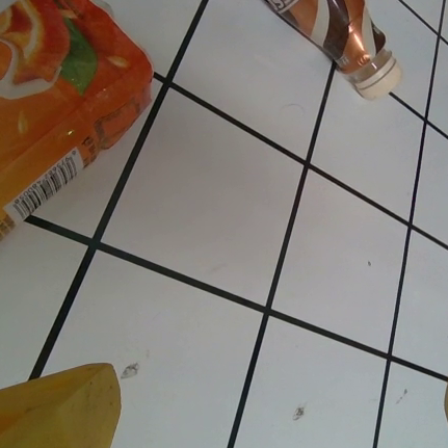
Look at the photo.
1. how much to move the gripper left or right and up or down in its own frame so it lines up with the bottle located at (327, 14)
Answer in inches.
1.2 in to the right, 3.3 in up
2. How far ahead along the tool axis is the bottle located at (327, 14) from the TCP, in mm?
about 224 mm
